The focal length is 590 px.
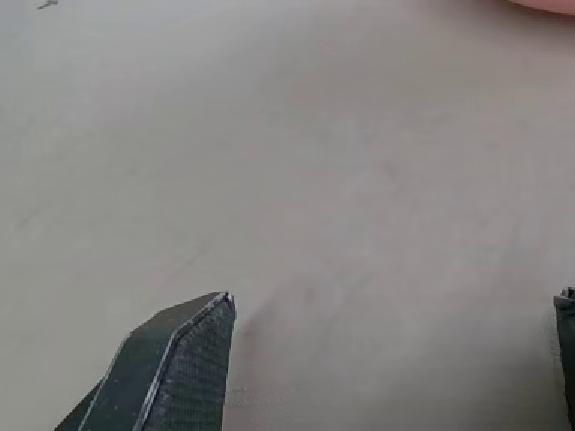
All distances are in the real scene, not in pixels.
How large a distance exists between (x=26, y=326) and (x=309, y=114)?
8.5 centimetres

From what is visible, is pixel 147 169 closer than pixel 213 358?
No

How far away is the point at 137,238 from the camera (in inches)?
5.64

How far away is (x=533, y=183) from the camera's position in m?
0.125

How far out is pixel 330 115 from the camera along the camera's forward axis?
0.516 ft

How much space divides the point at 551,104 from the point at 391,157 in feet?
0.142

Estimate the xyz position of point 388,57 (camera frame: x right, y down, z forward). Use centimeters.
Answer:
(2.9, -4.5, 17.1)

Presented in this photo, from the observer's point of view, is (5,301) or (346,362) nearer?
(346,362)

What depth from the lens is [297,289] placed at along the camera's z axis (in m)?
0.120

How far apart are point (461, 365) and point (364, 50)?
10.8cm

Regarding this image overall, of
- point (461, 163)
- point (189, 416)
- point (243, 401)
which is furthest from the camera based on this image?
point (461, 163)

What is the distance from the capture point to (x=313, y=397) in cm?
10.1

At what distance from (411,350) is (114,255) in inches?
2.88

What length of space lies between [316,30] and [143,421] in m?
0.155

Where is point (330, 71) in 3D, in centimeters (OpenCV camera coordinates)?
(1.3, -4.1, 17.3)

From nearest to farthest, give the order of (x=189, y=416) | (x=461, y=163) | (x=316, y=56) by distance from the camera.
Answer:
1. (x=189, y=416)
2. (x=461, y=163)
3. (x=316, y=56)

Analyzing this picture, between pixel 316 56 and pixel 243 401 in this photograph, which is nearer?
pixel 243 401

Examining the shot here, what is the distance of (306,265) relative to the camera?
0.407 feet

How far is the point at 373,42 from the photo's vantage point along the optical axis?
17.9 cm

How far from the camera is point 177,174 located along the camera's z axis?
154 mm

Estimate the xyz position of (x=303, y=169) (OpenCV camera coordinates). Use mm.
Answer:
(4, -11, 144)

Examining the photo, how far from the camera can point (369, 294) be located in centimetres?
11.5

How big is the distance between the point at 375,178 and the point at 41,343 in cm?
8.0
